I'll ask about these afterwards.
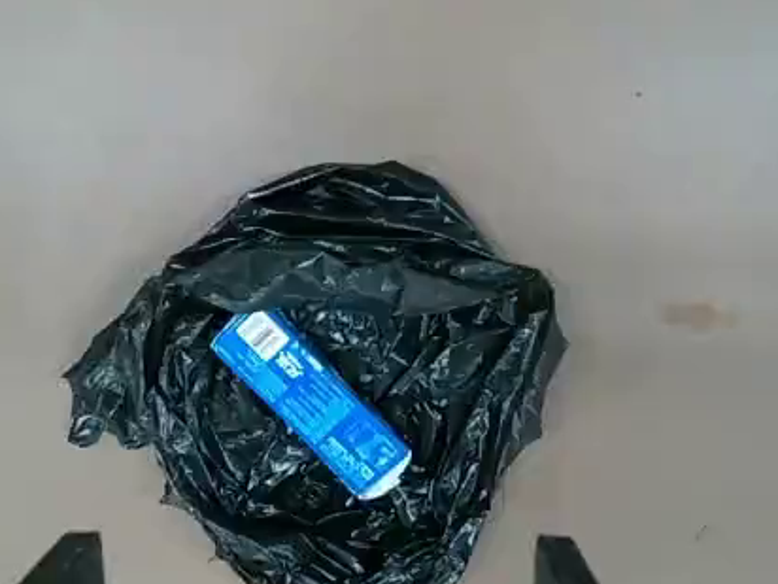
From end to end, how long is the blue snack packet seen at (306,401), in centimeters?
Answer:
18.9
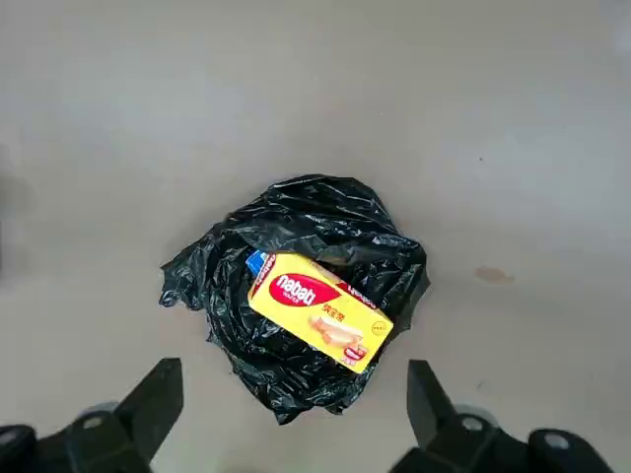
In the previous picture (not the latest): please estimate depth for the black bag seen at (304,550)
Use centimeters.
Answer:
61.9
